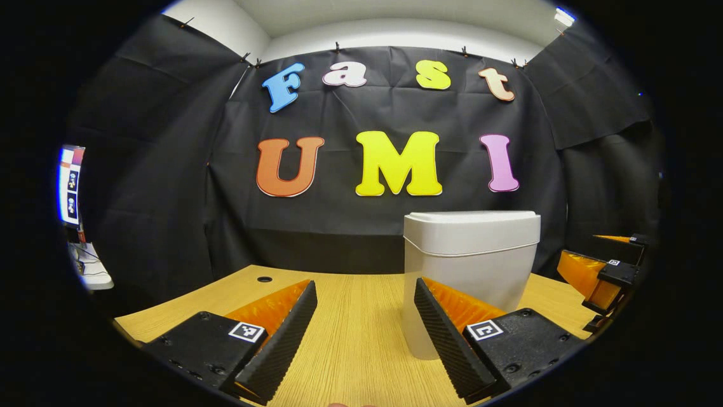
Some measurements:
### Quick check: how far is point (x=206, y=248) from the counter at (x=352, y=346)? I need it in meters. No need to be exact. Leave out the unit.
0.71

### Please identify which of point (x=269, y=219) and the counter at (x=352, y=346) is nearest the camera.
counter at (x=352, y=346)

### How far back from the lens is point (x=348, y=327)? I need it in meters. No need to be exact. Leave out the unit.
0.34

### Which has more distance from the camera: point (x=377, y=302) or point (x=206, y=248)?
point (x=206, y=248)

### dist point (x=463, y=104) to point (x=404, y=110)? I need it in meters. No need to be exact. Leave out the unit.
0.28

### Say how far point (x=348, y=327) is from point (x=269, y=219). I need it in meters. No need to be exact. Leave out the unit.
0.54

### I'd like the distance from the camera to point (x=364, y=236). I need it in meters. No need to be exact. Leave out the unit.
0.69

